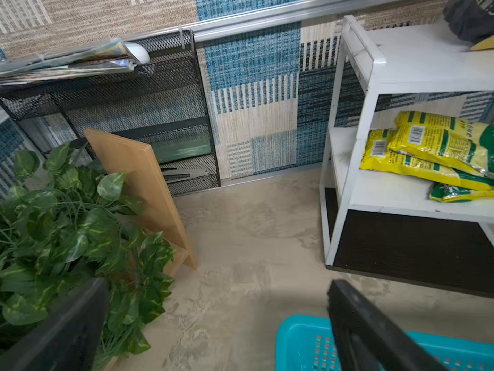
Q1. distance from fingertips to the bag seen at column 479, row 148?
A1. 15.6 in

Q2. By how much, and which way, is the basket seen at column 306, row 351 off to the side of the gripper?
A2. 4.6 in right

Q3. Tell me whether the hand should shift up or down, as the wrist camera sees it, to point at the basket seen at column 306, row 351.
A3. down

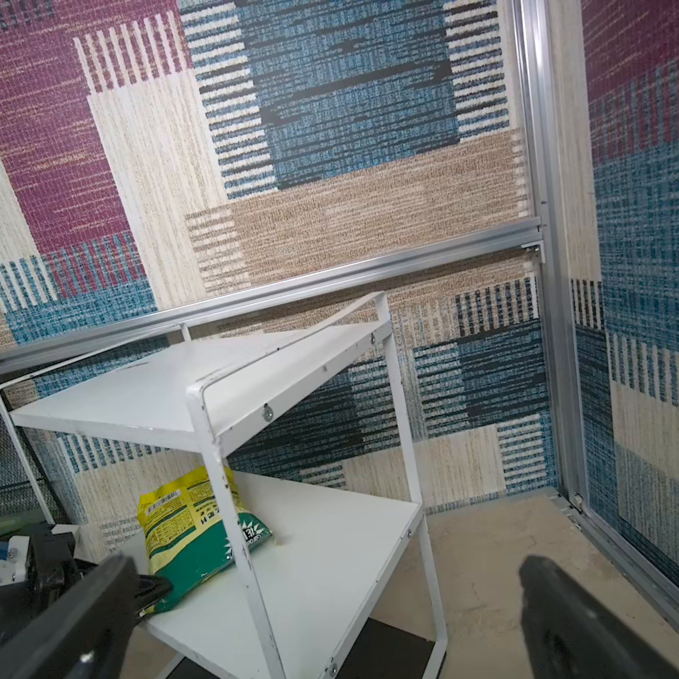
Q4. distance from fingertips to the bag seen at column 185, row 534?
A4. 13.8 in

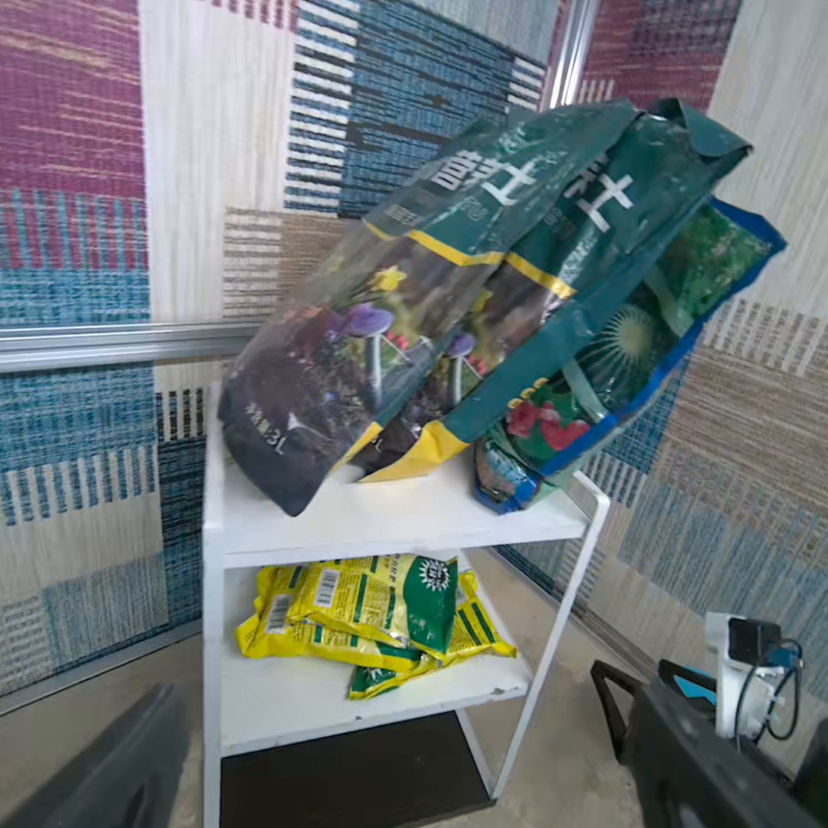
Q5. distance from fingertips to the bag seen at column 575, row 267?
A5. 11.0 in

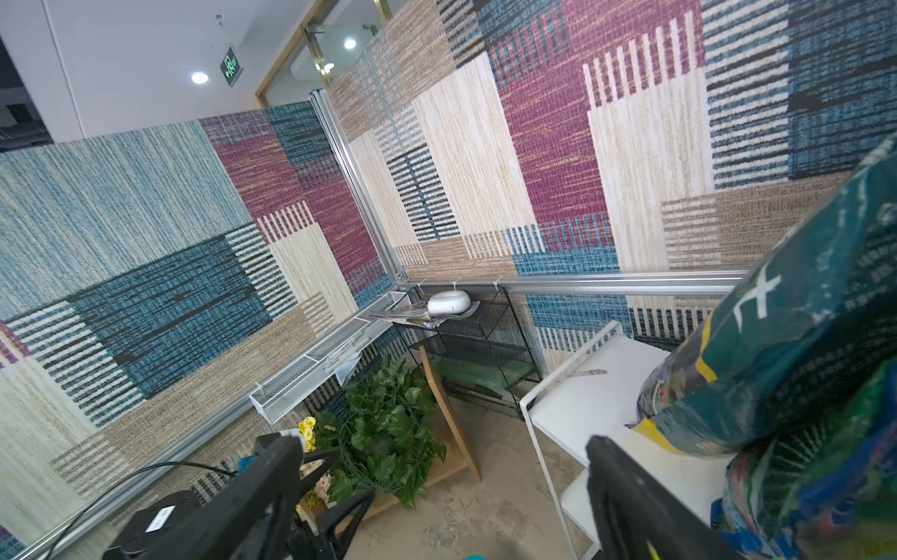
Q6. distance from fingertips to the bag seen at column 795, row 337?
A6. 6.6 in

